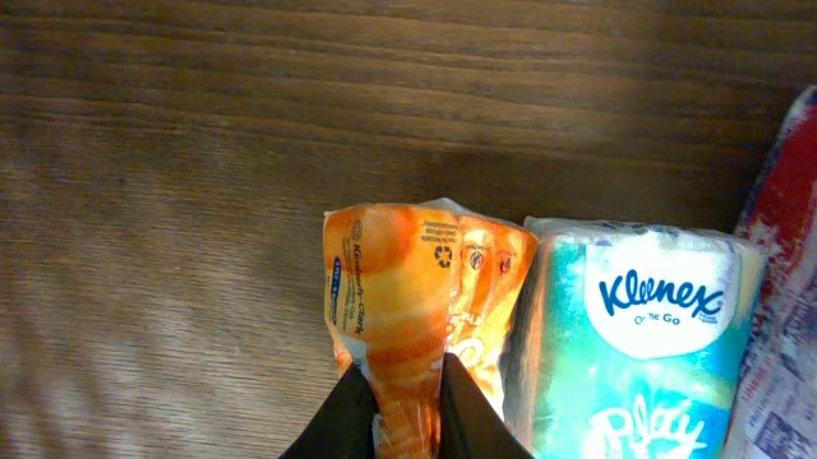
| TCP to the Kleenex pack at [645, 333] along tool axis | 0.6 cm. |
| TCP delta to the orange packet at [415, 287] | Right 0.2 cm, up 2.8 cm, back 0.5 cm. |
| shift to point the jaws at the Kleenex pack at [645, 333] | Right 5.7 cm, up 0.7 cm. |
